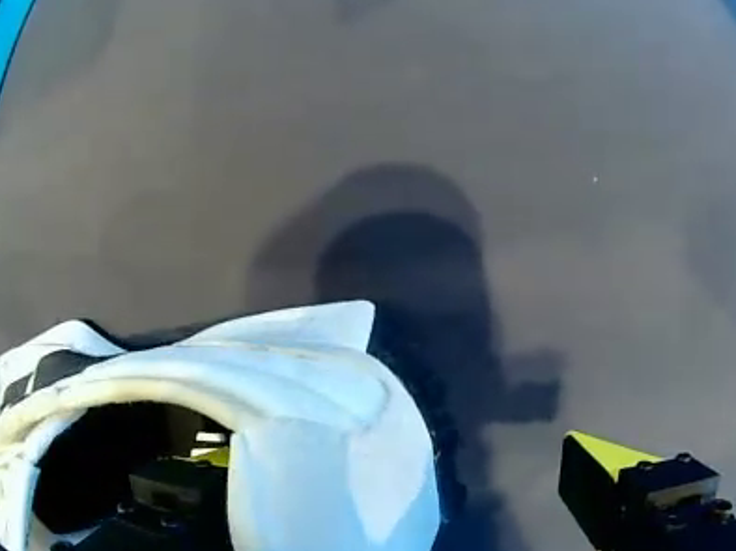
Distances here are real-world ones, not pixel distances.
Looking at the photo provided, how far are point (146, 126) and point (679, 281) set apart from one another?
0.915ft

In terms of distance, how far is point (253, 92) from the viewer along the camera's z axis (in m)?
0.17

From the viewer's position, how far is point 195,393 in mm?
73

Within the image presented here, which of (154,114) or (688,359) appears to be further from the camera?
(154,114)

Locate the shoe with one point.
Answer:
[327,451]

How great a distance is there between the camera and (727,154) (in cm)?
14.7

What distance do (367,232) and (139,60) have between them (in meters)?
0.17

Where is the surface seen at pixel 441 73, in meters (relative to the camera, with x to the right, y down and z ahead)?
(0.031, -0.093, 0.162)

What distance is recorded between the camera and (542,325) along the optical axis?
15.2 cm

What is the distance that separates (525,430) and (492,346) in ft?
0.14

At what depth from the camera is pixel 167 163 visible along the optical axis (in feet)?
0.56

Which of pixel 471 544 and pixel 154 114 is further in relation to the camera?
pixel 154 114

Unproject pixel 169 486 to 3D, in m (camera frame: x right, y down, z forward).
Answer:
(-0.042, 0.042, 0.065)

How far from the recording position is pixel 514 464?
0.492 ft

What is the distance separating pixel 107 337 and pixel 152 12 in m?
0.19

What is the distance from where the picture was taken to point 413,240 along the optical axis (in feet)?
0.52

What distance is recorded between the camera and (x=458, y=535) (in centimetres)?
15.0

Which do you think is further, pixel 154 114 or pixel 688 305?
pixel 154 114
